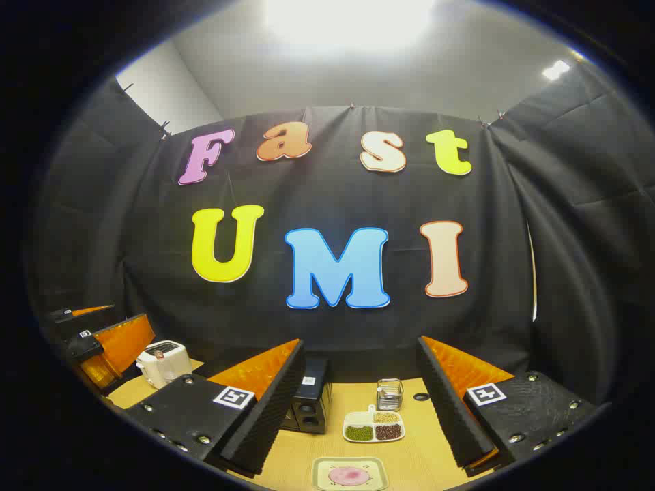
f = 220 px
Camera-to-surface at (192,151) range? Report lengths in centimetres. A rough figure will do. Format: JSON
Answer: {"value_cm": 84}
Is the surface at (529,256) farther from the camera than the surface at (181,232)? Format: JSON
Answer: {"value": false}
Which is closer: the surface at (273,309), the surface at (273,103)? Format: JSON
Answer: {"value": "surface at (273,309)"}
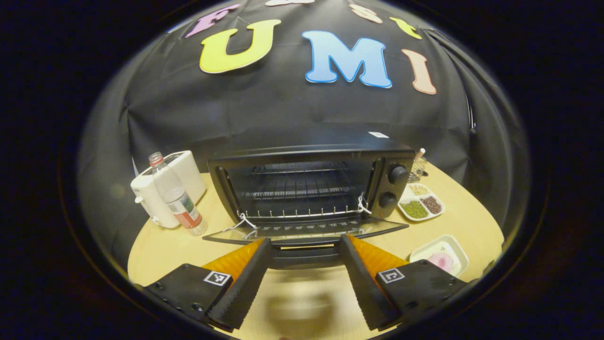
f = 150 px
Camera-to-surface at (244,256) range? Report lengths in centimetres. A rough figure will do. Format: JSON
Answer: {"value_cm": 10}
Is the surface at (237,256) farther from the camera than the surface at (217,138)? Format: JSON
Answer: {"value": false}
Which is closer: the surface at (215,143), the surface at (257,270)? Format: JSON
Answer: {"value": "surface at (257,270)"}
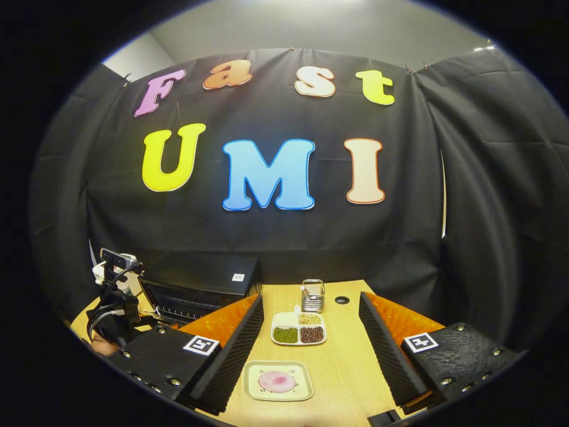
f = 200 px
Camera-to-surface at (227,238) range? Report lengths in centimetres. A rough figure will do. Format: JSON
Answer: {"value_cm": 71}
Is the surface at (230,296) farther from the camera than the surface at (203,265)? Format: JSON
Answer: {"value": false}
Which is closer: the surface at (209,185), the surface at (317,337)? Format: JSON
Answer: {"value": "surface at (317,337)"}
